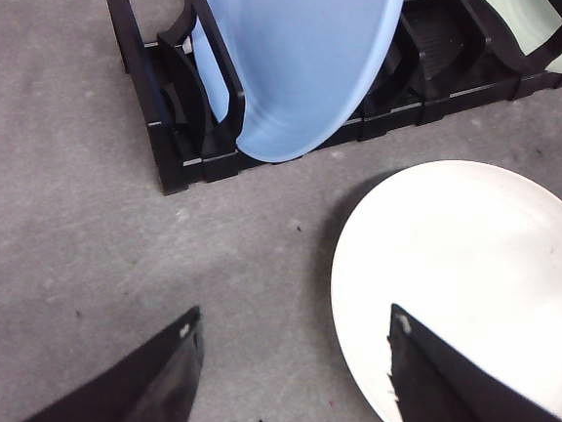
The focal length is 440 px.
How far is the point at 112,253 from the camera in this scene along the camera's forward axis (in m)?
0.290

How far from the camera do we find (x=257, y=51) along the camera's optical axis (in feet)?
1.027

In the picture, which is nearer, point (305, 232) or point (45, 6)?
point (305, 232)

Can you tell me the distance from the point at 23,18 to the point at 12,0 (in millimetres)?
22

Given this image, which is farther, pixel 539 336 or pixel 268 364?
pixel 539 336

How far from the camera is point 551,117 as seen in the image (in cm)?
38.5

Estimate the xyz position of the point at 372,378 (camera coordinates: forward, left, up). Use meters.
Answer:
(0.264, -0.055, -0.100)

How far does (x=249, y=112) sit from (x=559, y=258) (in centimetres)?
25.0

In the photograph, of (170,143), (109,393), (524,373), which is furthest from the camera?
(524,373)

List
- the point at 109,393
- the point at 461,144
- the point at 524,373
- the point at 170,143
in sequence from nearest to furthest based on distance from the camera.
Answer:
the point at 109,393 → the point at 170,143 → the point at 524,373 → the point at 461,144

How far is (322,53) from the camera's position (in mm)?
249

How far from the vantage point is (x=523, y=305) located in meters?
0.306

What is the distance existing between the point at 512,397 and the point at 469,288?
24.5 centimetres

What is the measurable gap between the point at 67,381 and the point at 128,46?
195 millimetres

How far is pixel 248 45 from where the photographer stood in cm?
31.9

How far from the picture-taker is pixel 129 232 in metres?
0.297

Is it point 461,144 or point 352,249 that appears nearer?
point 352,249

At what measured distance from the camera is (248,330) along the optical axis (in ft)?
0.923

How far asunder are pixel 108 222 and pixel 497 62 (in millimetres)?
335

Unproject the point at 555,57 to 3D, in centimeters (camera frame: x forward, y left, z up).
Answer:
(35.6, -22.4, 12.5)

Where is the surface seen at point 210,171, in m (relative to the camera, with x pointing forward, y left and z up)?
(0.311, 0.049, 0.028)

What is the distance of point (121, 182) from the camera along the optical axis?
311 mm

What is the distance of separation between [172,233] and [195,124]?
0.078m
